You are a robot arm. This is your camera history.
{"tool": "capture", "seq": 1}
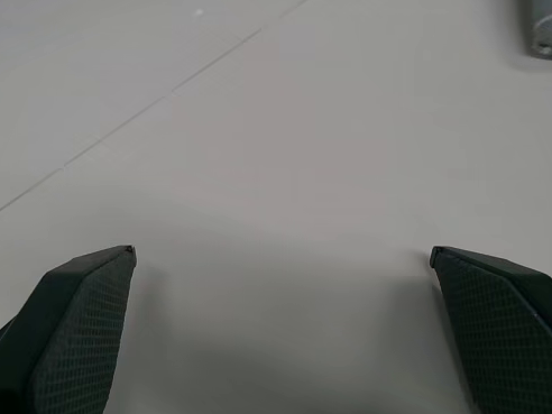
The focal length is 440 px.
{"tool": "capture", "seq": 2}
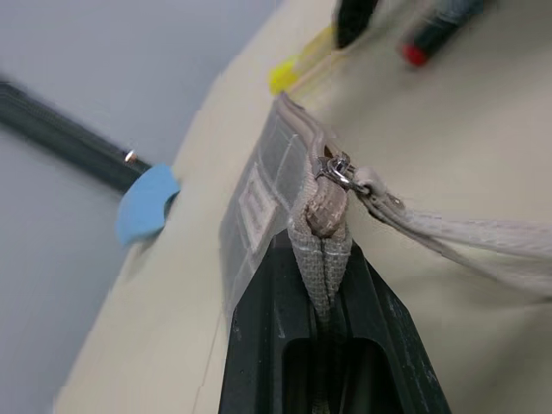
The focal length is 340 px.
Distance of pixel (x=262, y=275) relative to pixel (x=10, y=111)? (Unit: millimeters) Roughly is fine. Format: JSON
{"value_mm": 830}
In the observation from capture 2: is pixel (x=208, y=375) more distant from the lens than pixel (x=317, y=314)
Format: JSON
{"value": true}
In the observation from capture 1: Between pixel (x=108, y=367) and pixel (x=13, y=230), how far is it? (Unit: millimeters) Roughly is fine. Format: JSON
{"value_mm": 95}
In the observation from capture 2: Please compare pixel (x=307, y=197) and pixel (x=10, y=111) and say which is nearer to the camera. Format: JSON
{"value": "pixel (x=307, y=197)"}
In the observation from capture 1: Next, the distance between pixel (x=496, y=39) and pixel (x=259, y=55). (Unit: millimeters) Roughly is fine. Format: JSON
{"value_mm": 89}
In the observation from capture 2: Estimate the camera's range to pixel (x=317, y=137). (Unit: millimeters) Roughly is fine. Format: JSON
{"value_mm": 108}
